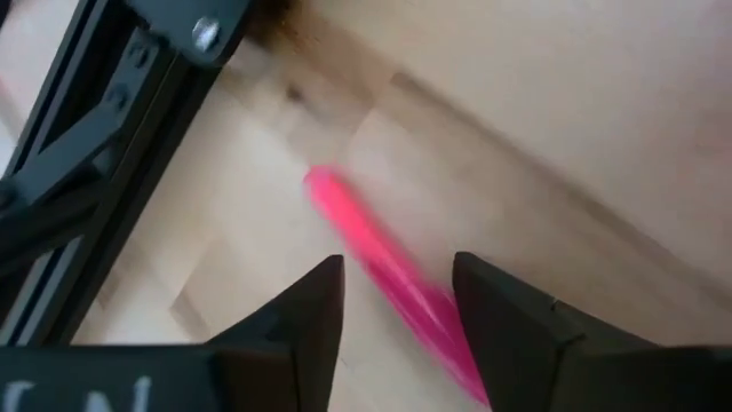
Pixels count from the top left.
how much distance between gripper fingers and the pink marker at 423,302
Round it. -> 1 cm
